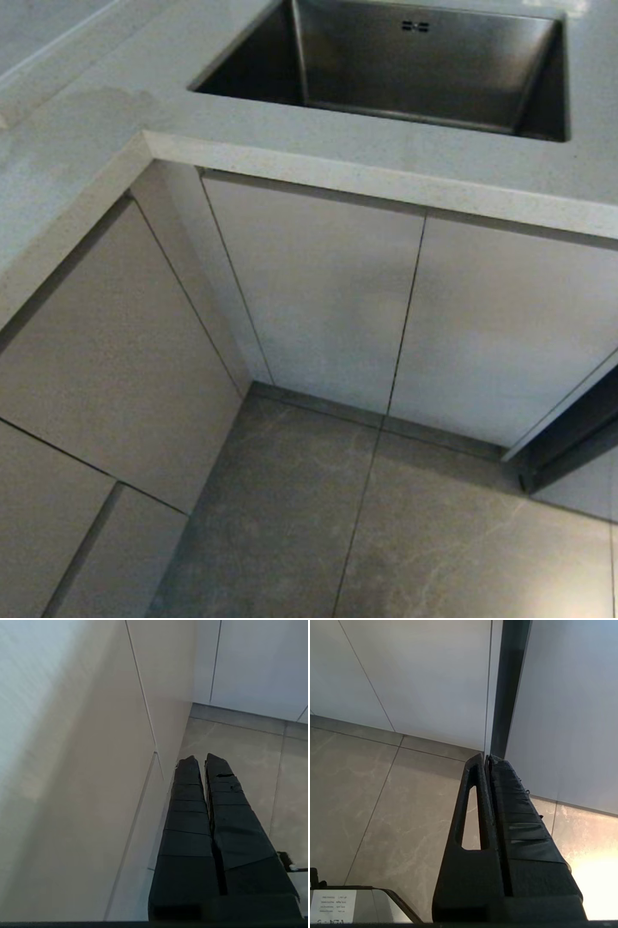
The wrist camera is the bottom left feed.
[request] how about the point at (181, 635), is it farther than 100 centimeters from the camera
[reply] no
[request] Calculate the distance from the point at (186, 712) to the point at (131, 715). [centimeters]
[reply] 54.2 centimeters
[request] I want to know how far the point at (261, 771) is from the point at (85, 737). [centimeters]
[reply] 86.6 centimeters
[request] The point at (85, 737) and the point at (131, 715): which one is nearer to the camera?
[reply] the point at (85, 737)
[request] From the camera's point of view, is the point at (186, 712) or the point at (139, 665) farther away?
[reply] the point at (186, 712)
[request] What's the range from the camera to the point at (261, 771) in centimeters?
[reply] 99.4 centimeters
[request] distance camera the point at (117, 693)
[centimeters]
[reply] 31.0 centimeters
